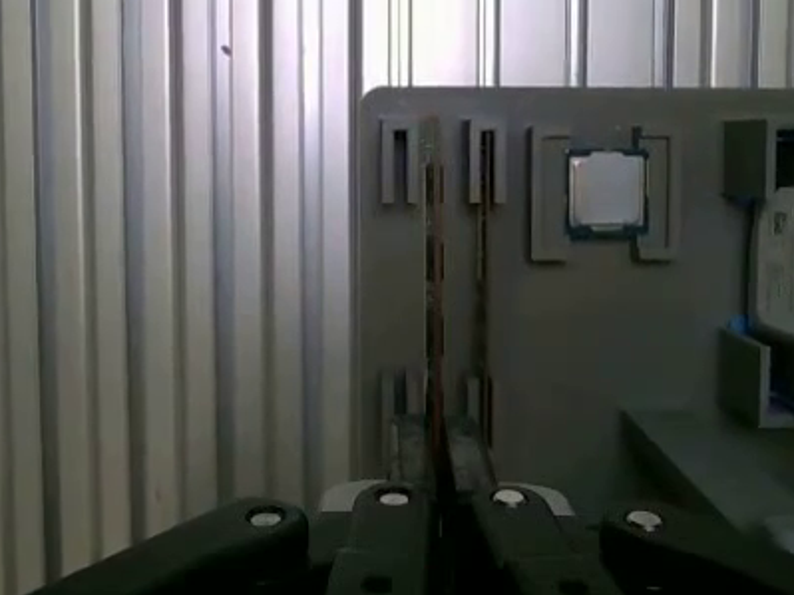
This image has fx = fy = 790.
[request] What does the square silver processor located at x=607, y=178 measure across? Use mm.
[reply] approx. 33 millimetres
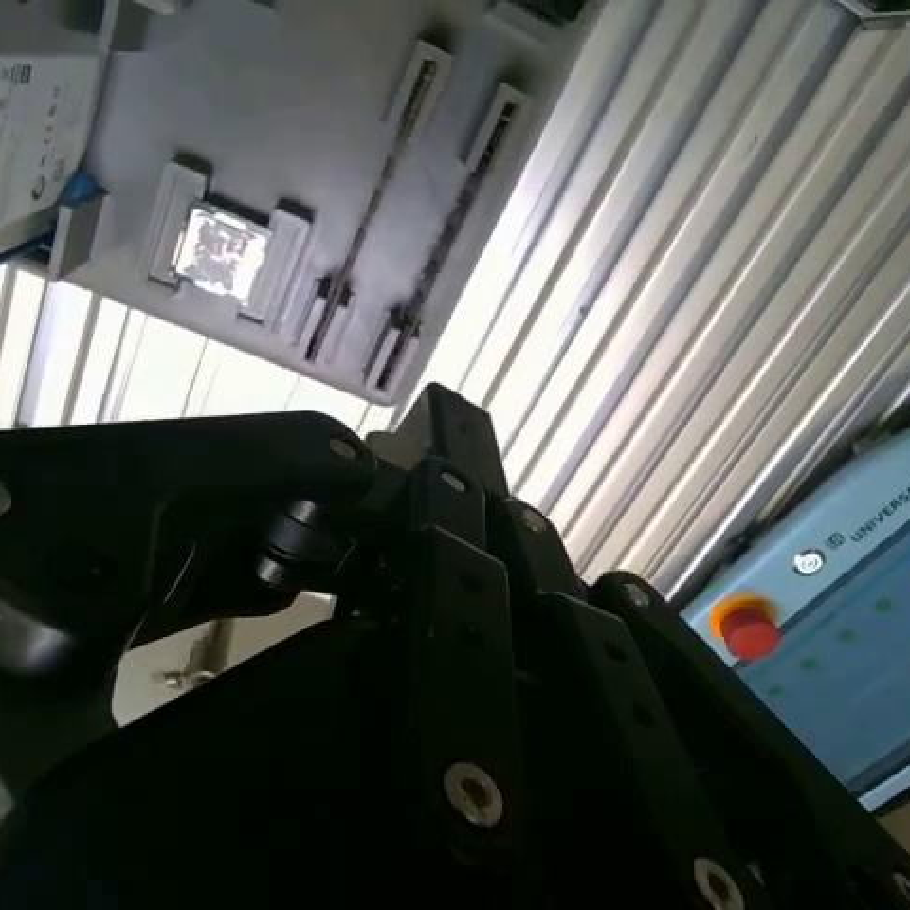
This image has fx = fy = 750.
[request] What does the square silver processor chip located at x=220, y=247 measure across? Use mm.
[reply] approx. 36 millimetres
